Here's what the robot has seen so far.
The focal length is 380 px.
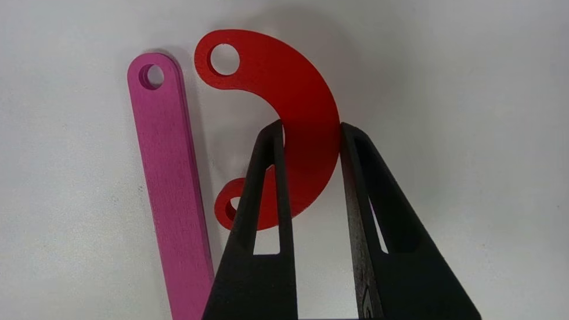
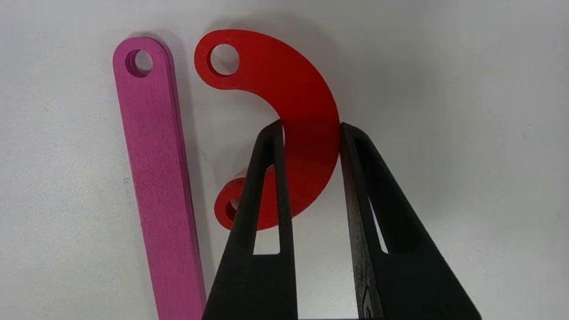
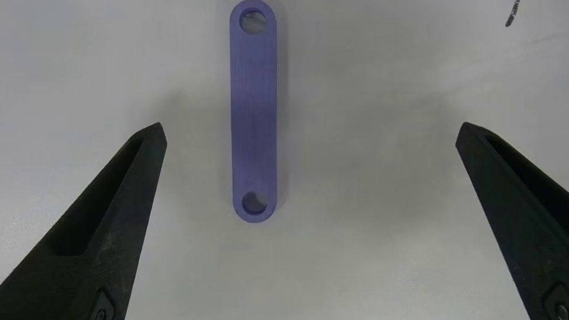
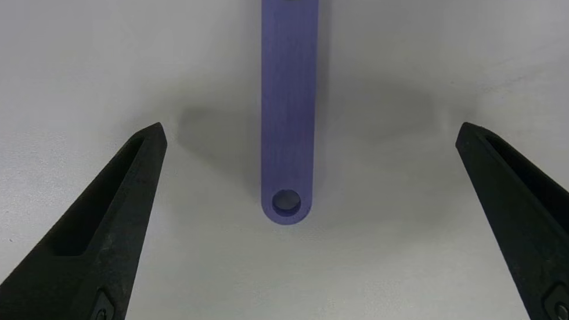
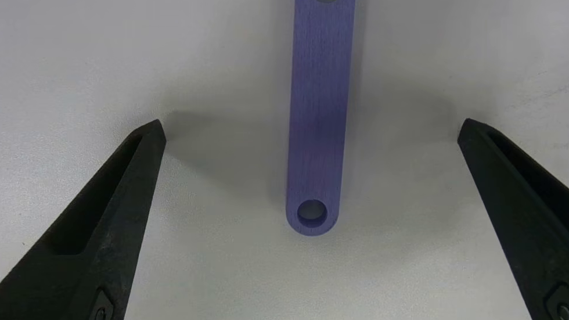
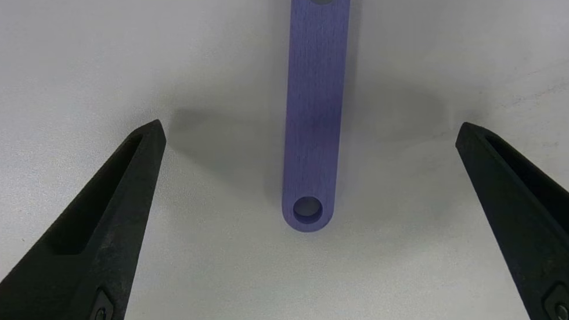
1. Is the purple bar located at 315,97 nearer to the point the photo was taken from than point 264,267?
Yes.
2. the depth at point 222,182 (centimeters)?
About 13.6 centimetres.
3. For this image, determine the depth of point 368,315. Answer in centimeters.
About 14.8 centimetres.
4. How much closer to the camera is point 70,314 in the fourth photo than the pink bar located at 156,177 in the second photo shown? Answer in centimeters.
6.9 centimetres.
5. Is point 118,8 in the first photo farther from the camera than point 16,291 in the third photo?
Yes.
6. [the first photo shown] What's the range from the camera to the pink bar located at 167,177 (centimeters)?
About 14.1 centimetres.
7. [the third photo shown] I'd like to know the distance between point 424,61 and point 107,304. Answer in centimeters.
About 14.1 centimetres.
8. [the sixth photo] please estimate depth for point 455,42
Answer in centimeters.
About 12.4 centimetres.
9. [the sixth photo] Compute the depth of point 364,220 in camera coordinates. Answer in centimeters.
About 13.9 centimetres.
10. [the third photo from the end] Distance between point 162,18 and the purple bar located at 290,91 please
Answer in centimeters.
About 5.1 centimetres.
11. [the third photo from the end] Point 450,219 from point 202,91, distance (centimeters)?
About 10.3 centimetres.
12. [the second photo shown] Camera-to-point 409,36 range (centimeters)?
About 12.5 centimetres.
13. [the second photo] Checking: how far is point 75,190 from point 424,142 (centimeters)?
About 13.2 centimetres.
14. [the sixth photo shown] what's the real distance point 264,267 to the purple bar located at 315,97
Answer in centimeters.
About 6.8 centimetres.
